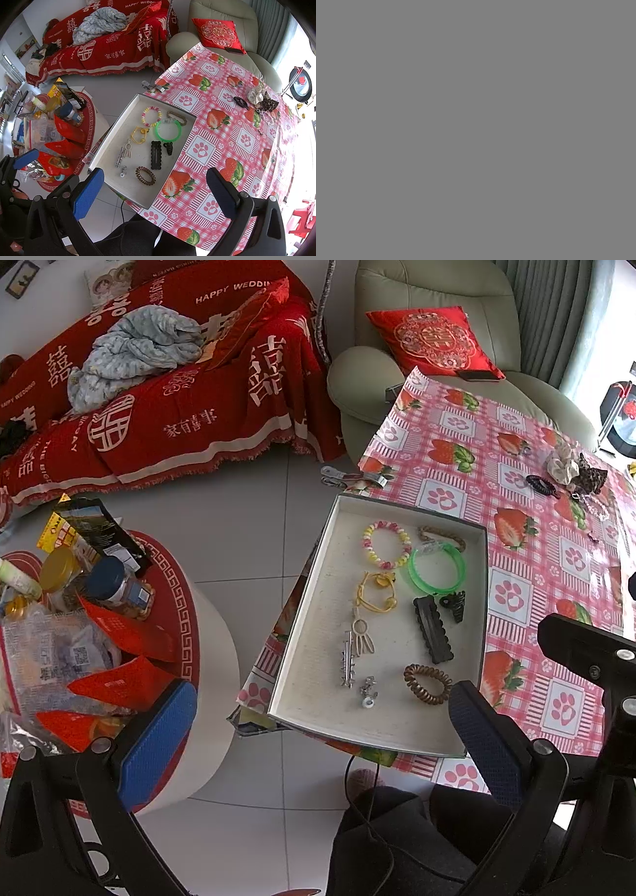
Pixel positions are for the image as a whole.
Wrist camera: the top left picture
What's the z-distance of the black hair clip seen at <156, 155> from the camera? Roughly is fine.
33 centimetres

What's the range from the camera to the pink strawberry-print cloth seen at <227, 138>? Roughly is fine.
34 centimetres

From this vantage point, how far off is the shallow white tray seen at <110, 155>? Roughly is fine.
35 centimetres

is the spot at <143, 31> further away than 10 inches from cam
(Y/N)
Y

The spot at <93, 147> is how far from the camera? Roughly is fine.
35 centimetres

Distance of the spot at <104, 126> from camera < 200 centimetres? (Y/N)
Y

